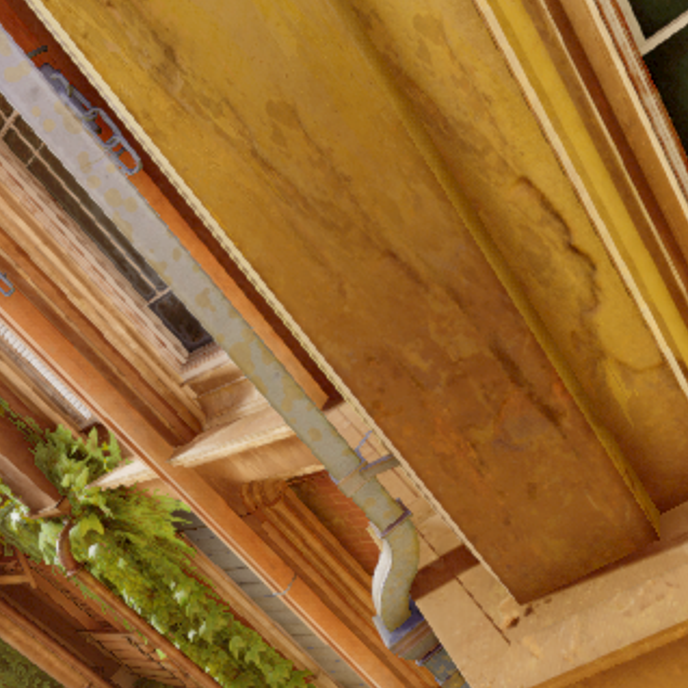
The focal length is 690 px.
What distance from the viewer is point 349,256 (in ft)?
5.95

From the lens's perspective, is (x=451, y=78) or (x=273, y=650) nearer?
(x=451, y=78)

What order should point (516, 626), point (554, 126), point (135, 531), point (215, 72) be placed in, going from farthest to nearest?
point (135, 531), point (516, 626), point (554, 126), point (215, 72)

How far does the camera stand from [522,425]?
6.46 ft

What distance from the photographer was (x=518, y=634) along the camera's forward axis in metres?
2.12

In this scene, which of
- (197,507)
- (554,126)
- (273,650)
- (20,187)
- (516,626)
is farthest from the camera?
(273,650)

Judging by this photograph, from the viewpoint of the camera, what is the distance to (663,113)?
206 centimetres

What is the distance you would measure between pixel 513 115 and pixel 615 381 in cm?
80

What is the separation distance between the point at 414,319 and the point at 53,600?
40.2 ft

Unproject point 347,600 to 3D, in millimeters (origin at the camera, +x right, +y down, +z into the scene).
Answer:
(37, 2772, 7092)

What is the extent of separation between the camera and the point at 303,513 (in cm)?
675

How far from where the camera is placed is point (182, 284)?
223cm

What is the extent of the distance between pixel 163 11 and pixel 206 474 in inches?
211

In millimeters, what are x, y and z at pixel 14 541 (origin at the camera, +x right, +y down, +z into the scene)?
(-4586, 2790, 9382)

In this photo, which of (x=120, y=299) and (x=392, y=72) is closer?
(x=392, y=72)

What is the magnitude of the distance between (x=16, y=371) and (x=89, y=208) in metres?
2.76

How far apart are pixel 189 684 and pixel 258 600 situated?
4196 millimetres

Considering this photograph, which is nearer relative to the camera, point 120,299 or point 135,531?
point 120,299

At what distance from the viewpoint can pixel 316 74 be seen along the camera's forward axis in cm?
167

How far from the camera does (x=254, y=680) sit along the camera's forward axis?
901cm

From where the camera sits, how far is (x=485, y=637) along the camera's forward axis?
220 centimetres

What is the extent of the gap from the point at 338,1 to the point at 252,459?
4753mm

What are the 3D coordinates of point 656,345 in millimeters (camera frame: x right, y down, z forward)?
(878, 15, 1949)
